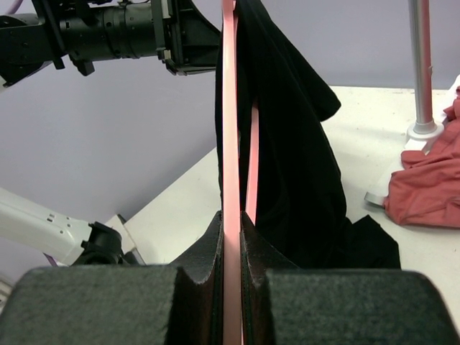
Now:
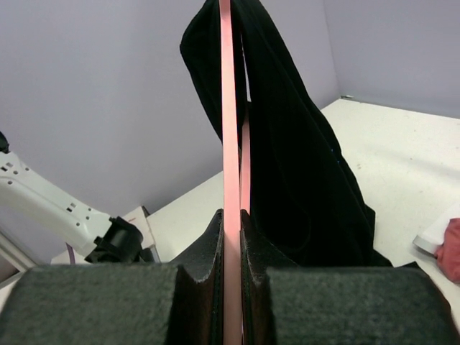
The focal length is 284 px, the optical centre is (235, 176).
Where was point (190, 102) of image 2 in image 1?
[149, 106]
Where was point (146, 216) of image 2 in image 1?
[123, 223]
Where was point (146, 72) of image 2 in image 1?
[101, 82]
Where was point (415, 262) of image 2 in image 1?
[368, 215]
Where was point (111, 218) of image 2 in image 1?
[89, 224]
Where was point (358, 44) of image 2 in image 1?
[298, 31]
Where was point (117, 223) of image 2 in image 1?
[96, 228]
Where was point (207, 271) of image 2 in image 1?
on the gripper
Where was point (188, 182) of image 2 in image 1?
[160, 184]
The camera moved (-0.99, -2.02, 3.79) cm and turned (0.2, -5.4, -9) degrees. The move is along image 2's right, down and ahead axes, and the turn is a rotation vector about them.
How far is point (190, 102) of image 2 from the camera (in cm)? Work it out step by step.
Same point in image 1: (149, 106)
Lens distortion: small
With the camera's turn undone = (149, 106) rotated by (-0.2, 5.4, 9) degrees = (189, 98)
Disparity in y = 98 - 102 = -4 px, too small to triangulate
Depth ≈ 75.4 cm
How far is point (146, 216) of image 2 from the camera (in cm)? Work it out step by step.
Same point in image 1: (123, 223)
Lens distortion: small
With the camera's turn undone = (123, 223) rotated by (-0.2, 5.4, 9) degrees = (147, 207)
Disparity in y = 207 - 216 = -9 px, too small to triangulate
Depth ≈ 76.3 cm
